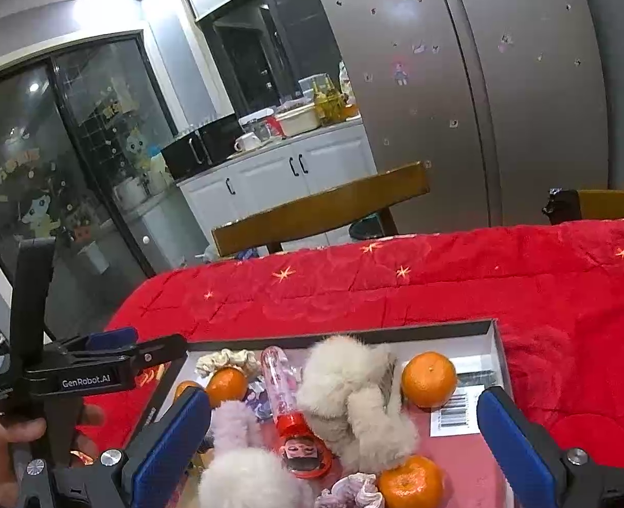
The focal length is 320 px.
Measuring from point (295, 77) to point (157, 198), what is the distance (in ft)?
4.049

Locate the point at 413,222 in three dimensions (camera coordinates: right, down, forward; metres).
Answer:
(0.394, -0.128, 1.192)

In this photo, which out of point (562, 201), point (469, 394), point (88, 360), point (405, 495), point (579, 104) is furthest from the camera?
point (579, 104)

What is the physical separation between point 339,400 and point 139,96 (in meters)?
2.437

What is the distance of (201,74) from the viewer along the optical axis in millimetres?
1881

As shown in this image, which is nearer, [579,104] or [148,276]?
[579,104]

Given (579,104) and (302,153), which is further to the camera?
(302,153)

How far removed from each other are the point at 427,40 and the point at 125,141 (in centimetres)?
182.5

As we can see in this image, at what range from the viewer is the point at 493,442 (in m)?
0.077

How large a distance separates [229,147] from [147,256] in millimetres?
857

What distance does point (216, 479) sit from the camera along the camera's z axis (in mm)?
130

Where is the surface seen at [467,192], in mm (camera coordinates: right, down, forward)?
(552, -236, 1037)

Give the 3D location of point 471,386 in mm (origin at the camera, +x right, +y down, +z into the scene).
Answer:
(116, 95, 195)

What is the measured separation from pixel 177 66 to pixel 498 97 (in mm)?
2093

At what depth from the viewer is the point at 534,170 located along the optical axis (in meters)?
0.882

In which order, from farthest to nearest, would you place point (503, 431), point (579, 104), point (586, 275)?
point (579, 104) → point (586, 275) → point (503, 431)

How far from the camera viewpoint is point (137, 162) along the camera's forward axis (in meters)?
1.824

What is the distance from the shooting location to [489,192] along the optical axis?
1.004 meters

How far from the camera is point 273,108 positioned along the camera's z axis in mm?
1889

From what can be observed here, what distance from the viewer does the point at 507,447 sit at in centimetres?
6.8

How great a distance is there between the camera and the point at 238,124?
1.955m

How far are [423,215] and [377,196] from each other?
0.551m

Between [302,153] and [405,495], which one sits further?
[302,153]
